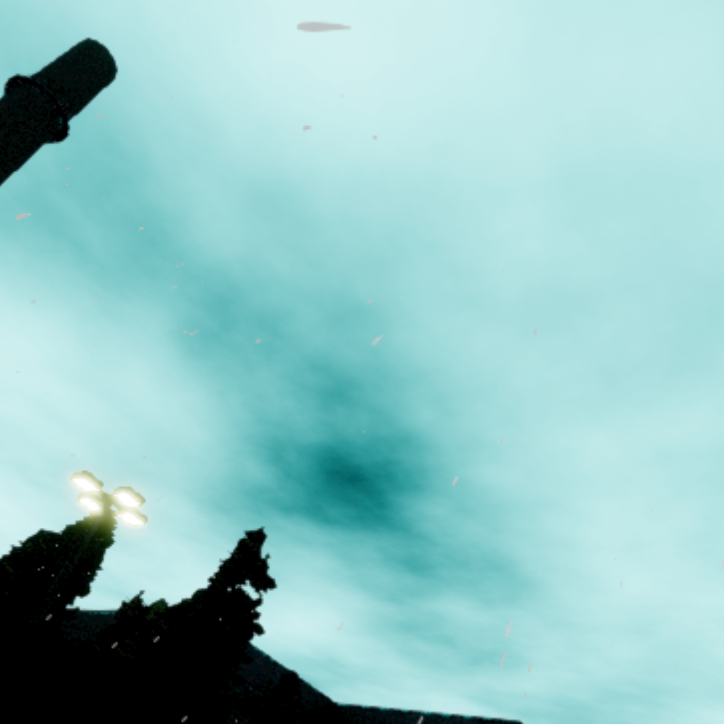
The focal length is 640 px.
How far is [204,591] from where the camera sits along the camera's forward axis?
87.5ft

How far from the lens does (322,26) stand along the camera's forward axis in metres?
1.73

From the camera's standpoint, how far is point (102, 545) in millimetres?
32877

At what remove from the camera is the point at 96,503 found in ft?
63.7

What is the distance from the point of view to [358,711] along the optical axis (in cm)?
4677

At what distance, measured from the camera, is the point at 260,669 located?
43073 millimetres

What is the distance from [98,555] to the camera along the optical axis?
104ft

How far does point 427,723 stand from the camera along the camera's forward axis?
141ft
